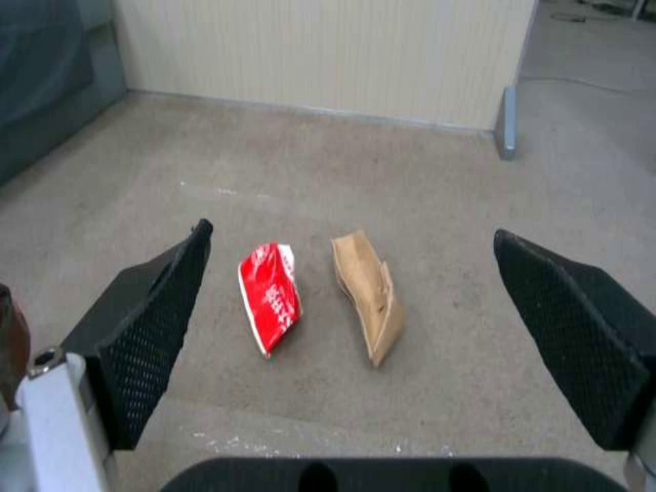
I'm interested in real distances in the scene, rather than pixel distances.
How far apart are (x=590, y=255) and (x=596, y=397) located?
76.7cm

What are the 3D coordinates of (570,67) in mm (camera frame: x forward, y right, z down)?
(1555, 1124, -631)

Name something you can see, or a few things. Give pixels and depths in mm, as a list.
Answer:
- tan paper bag (368,303): 532 mm
- crushed red-and-white cup (270,296): 530 mm

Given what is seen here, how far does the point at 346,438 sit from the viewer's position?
1.410 ft

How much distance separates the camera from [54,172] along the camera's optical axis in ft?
2.665

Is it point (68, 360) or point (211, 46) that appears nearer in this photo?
point (68, 360)

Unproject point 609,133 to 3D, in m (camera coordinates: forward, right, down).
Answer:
(1.084, 0.912, -0.278)

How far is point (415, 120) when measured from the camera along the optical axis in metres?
1.063

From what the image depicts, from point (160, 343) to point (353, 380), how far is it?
422 mm

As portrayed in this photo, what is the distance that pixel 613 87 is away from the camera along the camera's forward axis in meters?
1.392

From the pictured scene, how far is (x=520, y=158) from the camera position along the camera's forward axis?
3.097ft

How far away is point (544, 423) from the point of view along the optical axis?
1.475ft

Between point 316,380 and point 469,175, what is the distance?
62.1 cm

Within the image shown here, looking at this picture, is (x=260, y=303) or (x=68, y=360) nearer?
(x=68, y=360)

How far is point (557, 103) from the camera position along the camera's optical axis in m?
1.242

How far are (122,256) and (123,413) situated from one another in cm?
65.7

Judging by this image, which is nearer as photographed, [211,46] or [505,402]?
[505,402]

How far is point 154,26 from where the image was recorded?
1.030m
